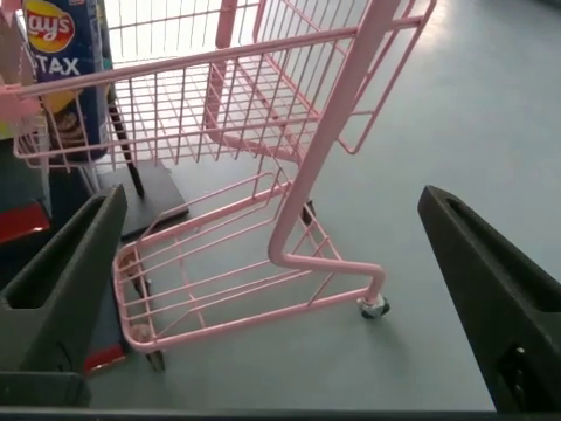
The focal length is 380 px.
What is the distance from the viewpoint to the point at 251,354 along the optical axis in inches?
37.53

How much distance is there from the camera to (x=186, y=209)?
3.988 ft

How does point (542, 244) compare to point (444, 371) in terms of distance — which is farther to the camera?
point (542, 244)

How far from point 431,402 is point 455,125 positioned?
113.0cm

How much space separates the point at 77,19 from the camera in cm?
33.0

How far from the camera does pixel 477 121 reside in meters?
1.683

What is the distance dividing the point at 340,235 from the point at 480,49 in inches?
59.79

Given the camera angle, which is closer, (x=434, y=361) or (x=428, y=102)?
(x=434, y=361)

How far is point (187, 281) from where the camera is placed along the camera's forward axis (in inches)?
40.49

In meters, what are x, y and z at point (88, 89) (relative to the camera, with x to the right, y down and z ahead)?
(-0.196, -0.123, 0.372)

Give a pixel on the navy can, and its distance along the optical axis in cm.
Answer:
(69, 71), 36.0 cm

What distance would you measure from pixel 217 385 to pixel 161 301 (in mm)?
263

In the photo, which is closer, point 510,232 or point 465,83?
point 510,232

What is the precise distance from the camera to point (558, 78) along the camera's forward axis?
6.421 ft

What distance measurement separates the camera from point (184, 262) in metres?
1.096

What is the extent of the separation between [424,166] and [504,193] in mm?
274

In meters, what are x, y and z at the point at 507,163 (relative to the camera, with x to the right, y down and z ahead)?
(0.843, -0.177, 1.530)

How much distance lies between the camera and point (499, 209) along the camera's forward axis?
1.372 m
